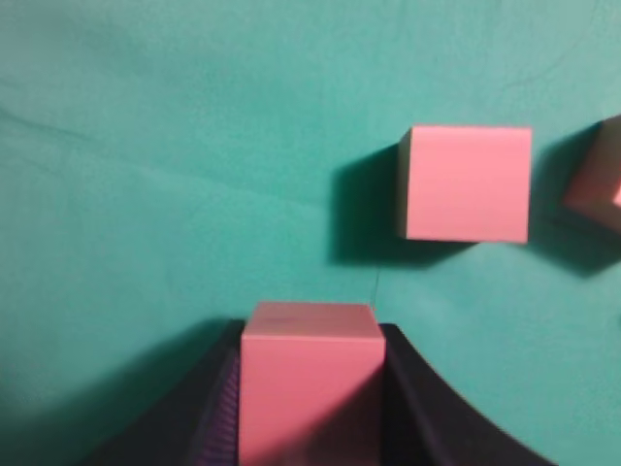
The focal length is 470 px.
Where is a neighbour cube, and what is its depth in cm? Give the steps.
Location: (468, 181)
Edges: (462, 241), (465, 126)
Size in the image = √((465 - 462)² + (241 - 126)²) = 115 px
True size ≈ 3.1 cm
Distance from the camera = focal length · true size / size in the image = 470 · 3.1 / 115 = 12.7 cm
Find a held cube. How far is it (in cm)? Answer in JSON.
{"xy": [309, 380], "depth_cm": 9.8}
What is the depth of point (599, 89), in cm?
15.3
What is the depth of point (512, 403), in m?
0.153
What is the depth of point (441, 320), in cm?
15.6
